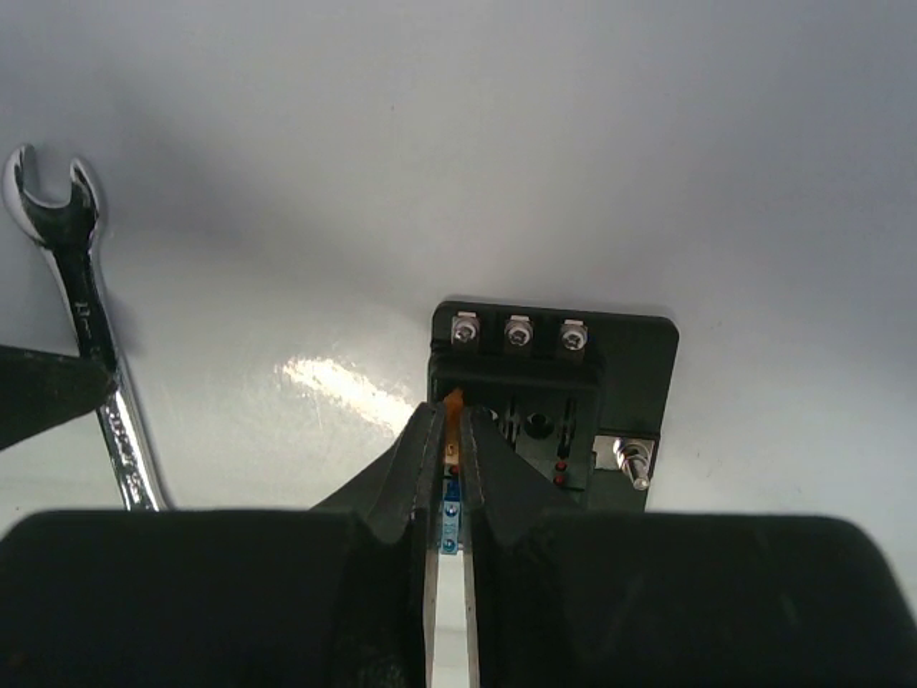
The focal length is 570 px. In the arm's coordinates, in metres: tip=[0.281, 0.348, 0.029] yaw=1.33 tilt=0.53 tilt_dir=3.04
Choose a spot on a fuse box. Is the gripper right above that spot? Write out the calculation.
Fuse box: at (573, 387)
Spot straight below the gripper: (445, 400)
Error right in the picture ≈ 0.035 m
Error up in the picture ≈ 0.004 m
Picture right, in the arm's axes = (cos(yaw), sin(yaw)) = (cos(1.33), sin(1.33)) = (0.238, 0.971)
Picture up, in the arm's axes = (-sin(yaw), cos(yaw)) = (-0.971, 0.238)
Move = error right × picture right + error up × picture up = 0.035 × (0.238, 0.971) + 0.004 × (-0.971, 0.238) = (0.004, 0.035) m
Target = tip + move = (0.281, 0.348) + (0.004, 0.035) = (0.285, 0.383) m
Distance to move = √(0.004² + 0.035²) = 0.035 m
Lined up (within 0.02 m)? 0.035 ≥ 0.02, so no
